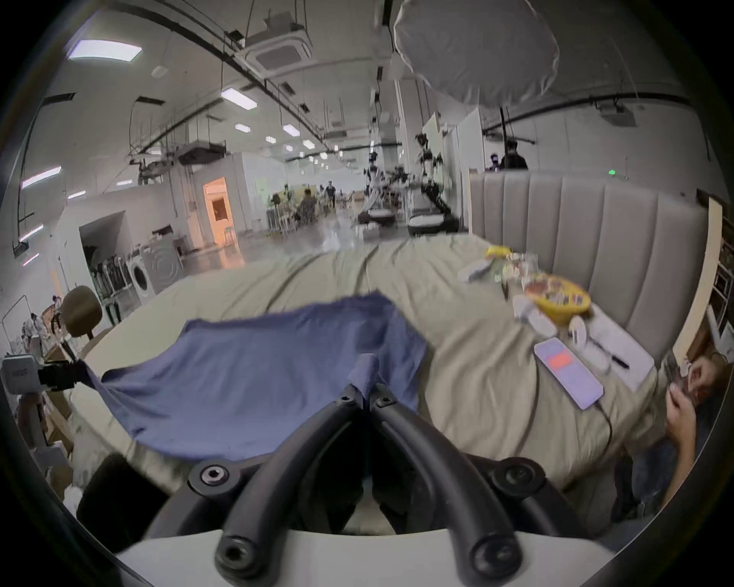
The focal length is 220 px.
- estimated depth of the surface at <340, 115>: 236.7 inches
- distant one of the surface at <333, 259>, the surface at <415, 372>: the surface at <333, 259>
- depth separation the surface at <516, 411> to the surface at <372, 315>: 9.3 inches
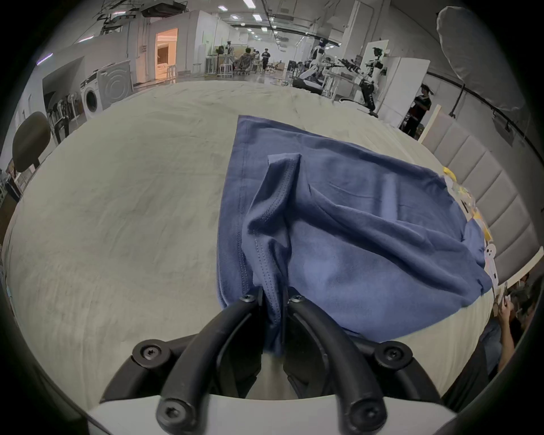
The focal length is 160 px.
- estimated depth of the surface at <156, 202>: 4.8 inches
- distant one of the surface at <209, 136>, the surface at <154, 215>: the surface at <209, 136>
